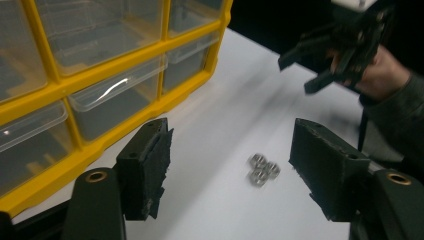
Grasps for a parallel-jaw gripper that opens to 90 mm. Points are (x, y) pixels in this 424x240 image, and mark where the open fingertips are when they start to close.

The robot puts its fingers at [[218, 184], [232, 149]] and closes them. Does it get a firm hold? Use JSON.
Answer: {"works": false, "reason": "misses"}

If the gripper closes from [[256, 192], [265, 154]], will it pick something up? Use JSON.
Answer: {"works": true}

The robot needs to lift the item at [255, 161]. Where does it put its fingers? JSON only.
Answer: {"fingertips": [[240, 164], [286, 177]]}

